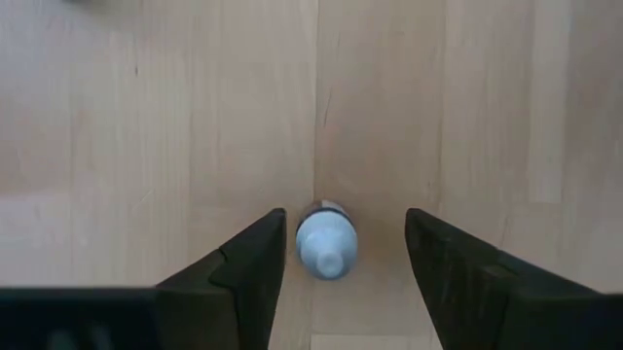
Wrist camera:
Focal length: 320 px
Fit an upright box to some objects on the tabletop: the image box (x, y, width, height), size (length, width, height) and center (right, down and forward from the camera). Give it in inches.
white plastic bottle: [296, 200, 61, 80]; [0.7, 0.6, 1.5]; [0.2, 0.7, 3.9] in

